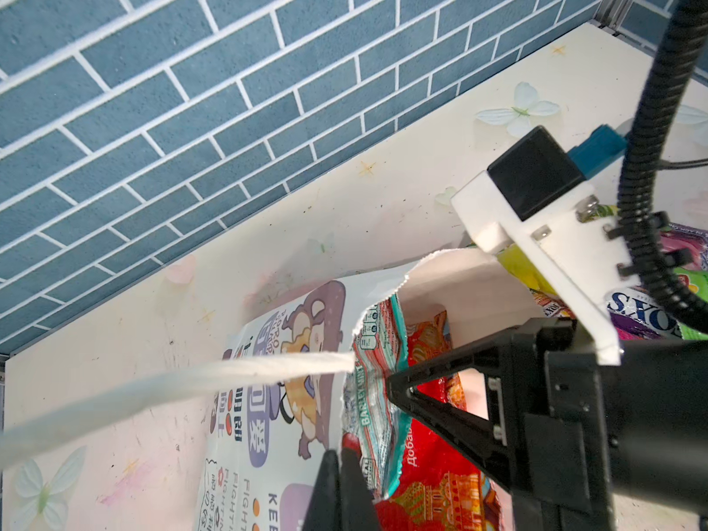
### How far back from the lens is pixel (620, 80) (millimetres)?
508

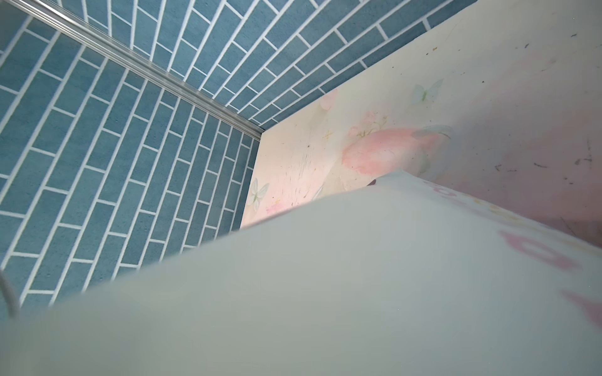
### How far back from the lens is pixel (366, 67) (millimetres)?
463

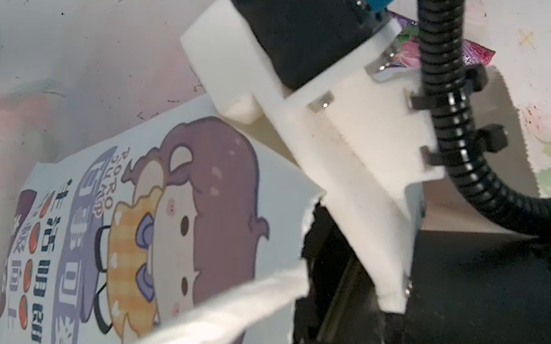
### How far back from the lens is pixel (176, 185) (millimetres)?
141

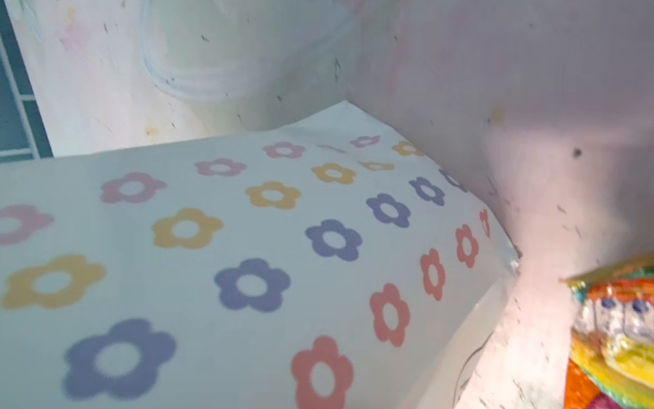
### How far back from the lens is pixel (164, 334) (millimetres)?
74

